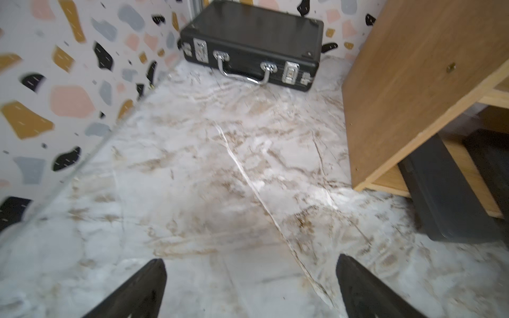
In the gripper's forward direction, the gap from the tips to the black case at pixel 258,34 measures 0.37 m.
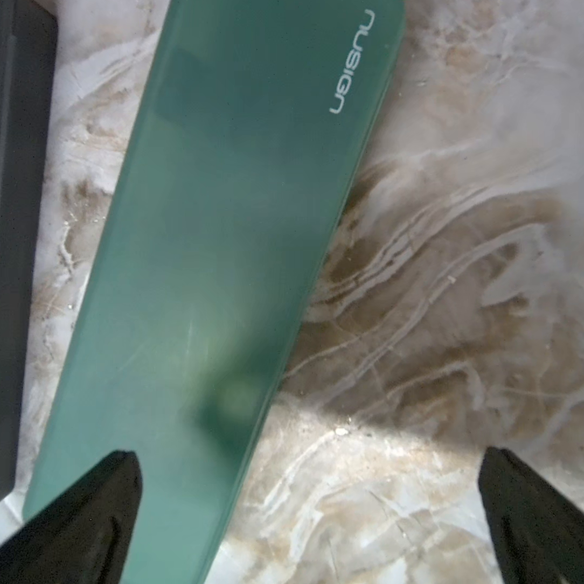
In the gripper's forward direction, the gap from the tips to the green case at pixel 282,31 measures 0.06 m.
